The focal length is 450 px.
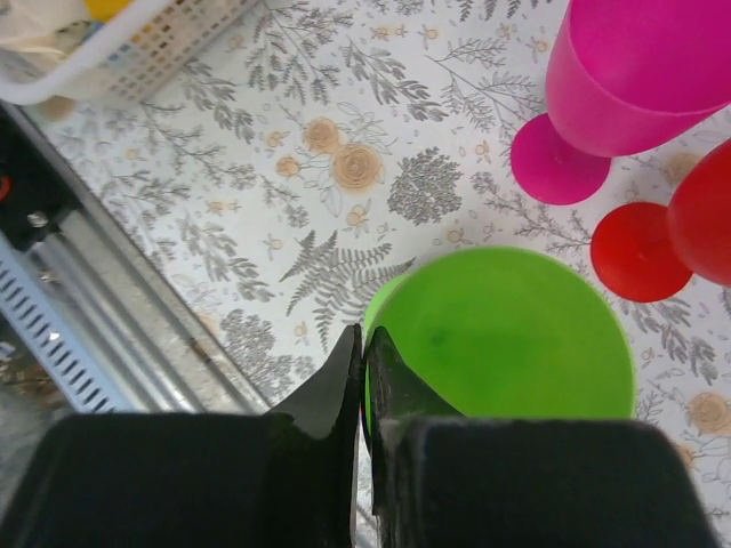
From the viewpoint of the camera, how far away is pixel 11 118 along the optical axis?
413 mm

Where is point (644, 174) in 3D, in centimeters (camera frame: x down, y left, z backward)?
(-8.0, -20.9, -33.6)

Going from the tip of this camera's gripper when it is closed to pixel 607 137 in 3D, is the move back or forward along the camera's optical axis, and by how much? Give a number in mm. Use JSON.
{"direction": "forward", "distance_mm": 64}

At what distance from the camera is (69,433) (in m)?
0.033

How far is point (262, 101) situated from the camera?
38.2cm

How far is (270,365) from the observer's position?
36.1 cm

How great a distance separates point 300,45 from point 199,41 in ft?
0.281

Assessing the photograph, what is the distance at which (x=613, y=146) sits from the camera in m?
0.221

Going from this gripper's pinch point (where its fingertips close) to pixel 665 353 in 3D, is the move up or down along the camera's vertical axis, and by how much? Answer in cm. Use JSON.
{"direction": "down", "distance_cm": 3.5}

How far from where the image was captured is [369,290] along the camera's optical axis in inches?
13.99

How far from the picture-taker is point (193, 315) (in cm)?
37.3

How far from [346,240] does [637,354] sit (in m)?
0.235

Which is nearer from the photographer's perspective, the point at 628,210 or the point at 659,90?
the point at 659,90

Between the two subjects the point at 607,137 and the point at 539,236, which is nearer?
the point at 607,137

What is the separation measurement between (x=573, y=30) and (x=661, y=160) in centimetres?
16.5

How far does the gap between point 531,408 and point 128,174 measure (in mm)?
385

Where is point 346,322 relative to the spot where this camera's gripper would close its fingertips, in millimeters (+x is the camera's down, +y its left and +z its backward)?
(16, 17, -206)

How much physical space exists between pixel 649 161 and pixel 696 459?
0.220 m

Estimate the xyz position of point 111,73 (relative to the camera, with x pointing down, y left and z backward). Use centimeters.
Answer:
(-15.5, 19.4, -33.2)

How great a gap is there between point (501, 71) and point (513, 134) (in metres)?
0.053

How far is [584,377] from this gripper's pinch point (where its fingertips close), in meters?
0.073

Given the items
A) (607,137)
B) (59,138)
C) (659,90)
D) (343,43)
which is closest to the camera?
(607,137)

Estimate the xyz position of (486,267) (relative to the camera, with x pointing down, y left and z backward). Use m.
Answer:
(-0.004, -0.041, -0.157)

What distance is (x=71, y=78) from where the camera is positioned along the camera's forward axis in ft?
0.964

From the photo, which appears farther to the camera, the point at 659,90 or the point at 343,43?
the point at 343,43

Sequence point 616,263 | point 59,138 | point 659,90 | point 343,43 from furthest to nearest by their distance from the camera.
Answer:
point 59,138 > point 343,43 > point 616,263 > point 659,90

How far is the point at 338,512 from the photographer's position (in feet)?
0.203
